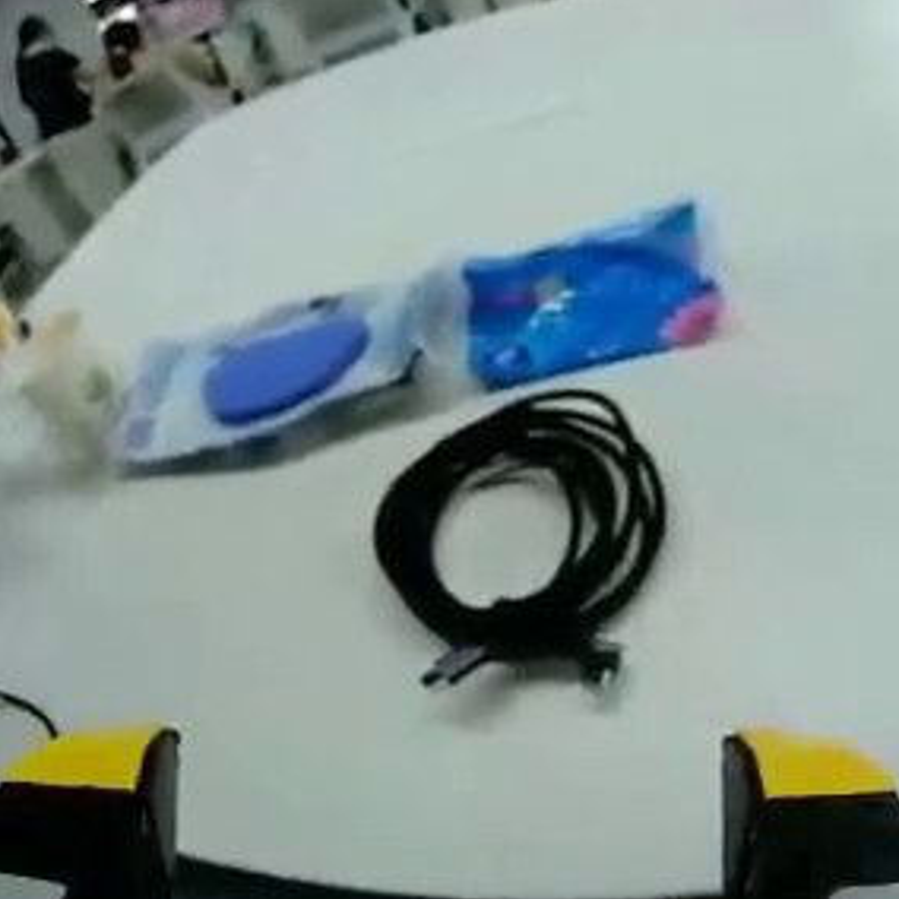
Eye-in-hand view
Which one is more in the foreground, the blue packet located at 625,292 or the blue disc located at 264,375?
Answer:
blue packet
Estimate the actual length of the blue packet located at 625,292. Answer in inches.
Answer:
5
